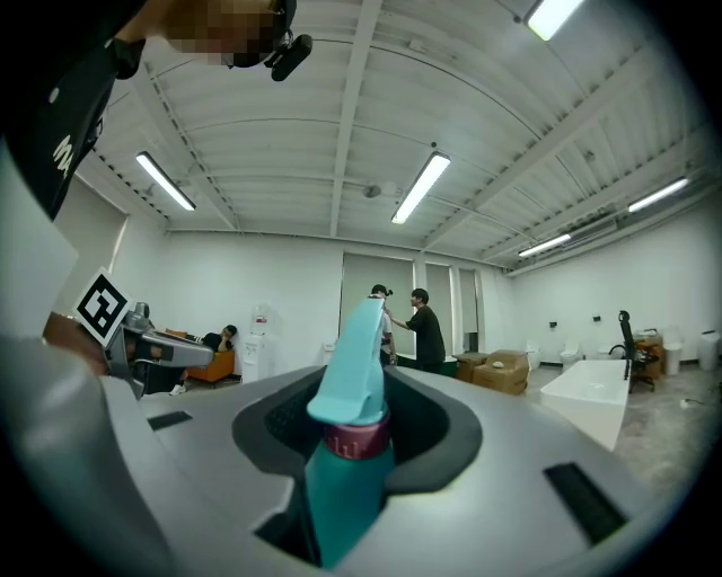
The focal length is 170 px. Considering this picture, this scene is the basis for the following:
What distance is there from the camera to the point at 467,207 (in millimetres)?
1995

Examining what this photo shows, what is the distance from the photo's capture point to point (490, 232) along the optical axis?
274.5cm

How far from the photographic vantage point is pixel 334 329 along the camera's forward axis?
9.329 feet

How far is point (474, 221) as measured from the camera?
8.188 ft

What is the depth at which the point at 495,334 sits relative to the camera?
3.43 meters

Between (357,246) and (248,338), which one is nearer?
(248,338)

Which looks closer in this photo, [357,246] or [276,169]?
[276,169]

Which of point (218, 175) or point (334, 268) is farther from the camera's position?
point (334, 268)

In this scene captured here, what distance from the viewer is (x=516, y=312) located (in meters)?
3.73

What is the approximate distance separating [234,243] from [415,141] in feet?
11.01

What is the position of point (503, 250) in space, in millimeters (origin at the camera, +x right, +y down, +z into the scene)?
(2988, -751, 2958)

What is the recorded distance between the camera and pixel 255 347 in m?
2.14

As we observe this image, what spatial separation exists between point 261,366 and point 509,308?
565.8 centimetres

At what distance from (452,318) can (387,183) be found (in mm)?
3053

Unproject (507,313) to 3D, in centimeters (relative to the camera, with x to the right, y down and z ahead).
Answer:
(378.8, 72.6, 364.4)

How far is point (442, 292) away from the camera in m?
3.51

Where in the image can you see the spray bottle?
(348,445)

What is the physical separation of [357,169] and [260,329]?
258.4 centimetres
